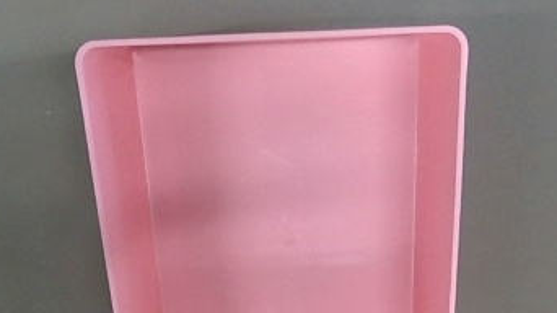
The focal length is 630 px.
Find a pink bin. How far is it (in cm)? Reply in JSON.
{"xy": [277, 170], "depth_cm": 51.4}
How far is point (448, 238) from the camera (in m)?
0.441
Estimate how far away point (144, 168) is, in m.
0.510
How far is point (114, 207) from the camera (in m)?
0.443
